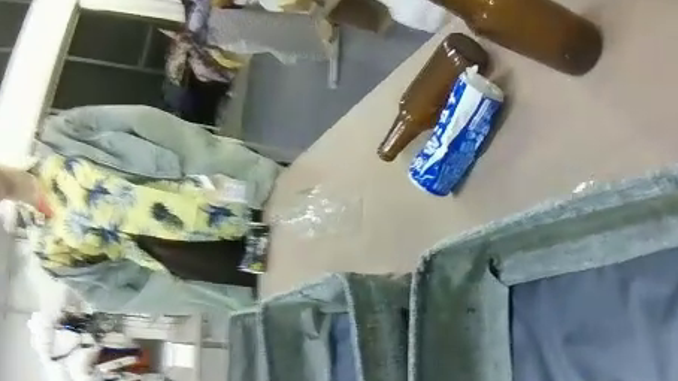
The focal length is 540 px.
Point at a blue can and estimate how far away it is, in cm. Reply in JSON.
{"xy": [456, 133], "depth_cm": 52.4}
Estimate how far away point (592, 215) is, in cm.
34.0
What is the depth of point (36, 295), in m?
4.445
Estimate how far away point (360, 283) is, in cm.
55.0
